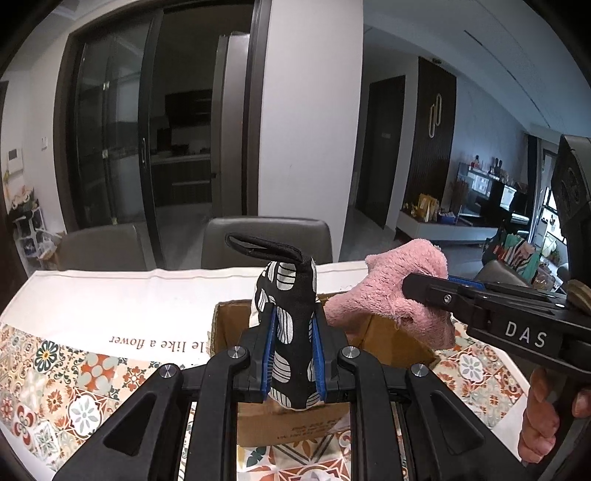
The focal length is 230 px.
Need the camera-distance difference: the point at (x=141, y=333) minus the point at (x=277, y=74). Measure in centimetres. -62
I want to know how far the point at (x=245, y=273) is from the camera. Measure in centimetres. 58
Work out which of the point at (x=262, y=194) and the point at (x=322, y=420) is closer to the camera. point at (x=322, y=420)
